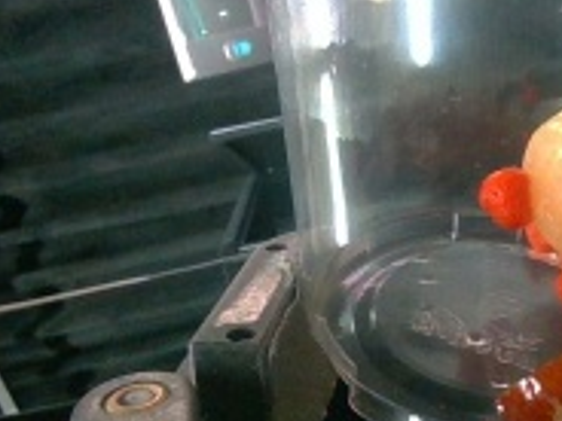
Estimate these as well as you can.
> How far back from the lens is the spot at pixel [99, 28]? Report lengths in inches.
79 inches.
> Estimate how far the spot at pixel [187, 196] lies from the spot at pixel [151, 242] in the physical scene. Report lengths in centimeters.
21 centimeters.
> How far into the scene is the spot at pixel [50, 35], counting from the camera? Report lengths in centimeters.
203 centimeters.
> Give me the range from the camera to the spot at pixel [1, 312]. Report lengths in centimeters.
240 centimeters.
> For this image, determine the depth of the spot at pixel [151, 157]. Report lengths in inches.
83 inches.
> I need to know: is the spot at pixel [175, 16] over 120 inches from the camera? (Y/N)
N.
